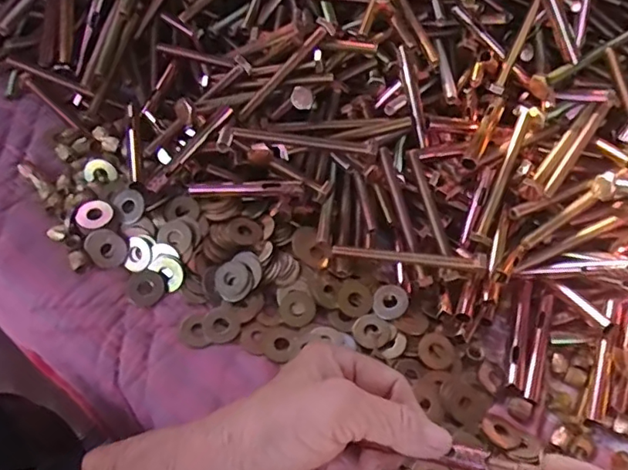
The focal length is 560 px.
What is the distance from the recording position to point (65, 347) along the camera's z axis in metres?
0.36

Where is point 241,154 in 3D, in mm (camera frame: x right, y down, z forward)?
(-54, -60, 414)

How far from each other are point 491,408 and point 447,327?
0.06 meters

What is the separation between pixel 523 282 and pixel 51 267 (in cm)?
33.3

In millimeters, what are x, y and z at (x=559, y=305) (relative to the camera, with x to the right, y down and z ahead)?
(179, 51, 405)

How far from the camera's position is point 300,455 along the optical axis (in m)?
0.25

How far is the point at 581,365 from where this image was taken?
0.38 m

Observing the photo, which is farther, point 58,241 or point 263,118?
point 263,118

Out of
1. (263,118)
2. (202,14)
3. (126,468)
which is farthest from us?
(202,14)

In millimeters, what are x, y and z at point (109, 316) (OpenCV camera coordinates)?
(-134, 53, 364)

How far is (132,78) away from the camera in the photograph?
46.3cm

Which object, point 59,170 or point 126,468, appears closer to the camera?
point 126,468

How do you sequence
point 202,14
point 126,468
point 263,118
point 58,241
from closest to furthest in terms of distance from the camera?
point 126,468 < point 58,241 < point 263,118 < point 202,14

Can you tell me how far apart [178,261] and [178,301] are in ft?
0.09

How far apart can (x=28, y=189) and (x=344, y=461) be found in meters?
0.30

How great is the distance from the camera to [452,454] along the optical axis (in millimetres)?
265

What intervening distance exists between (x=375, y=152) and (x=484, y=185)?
3.37 inches

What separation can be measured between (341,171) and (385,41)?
120 mm

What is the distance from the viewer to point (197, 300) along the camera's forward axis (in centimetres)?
38.0

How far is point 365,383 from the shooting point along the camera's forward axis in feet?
0.94

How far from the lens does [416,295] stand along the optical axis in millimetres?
404

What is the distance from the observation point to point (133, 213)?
1.296 ft

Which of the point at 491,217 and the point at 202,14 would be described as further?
the point at 202,14
